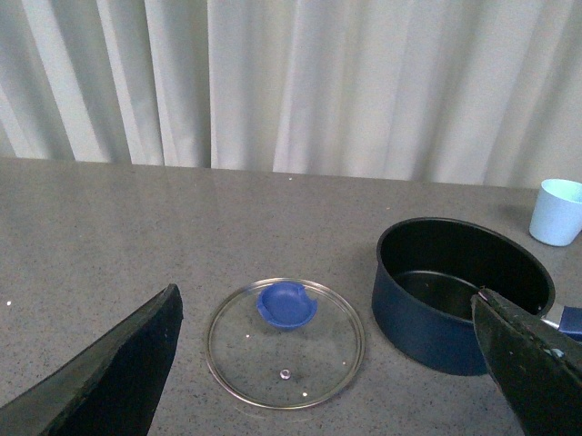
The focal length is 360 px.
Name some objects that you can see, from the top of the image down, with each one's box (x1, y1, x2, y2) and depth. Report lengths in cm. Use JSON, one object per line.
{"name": "light blue cup", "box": [529, 179, 582, 246], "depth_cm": 52.3}
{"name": "dark blue pot", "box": [372, 218, 555, 375], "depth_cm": 47.6}
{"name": "glass pot lid", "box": [206, 278, 365, 410], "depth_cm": 35.8}

